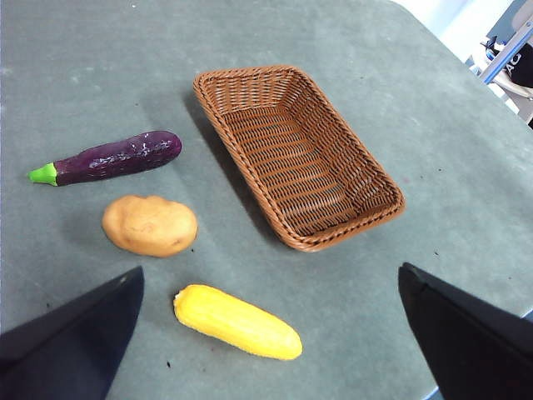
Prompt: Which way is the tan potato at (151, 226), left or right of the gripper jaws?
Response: left

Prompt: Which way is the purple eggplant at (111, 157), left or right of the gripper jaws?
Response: left

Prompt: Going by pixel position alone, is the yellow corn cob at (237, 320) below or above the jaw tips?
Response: Below.

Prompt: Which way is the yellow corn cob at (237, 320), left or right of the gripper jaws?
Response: left

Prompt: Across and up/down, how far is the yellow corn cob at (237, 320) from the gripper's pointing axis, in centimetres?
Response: left: 3.4, down: 16.4

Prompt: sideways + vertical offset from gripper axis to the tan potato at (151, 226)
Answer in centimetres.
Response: left: 12.1, down: 8.3

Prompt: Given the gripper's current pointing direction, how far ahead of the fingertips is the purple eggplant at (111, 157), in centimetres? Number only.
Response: 31.0

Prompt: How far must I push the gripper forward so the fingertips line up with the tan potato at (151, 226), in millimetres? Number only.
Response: 227

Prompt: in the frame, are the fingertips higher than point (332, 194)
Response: No.

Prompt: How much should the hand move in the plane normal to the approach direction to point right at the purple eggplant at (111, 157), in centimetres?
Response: left: 18.6, down: 3.5

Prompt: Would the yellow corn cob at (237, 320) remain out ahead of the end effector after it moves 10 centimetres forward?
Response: Yes.

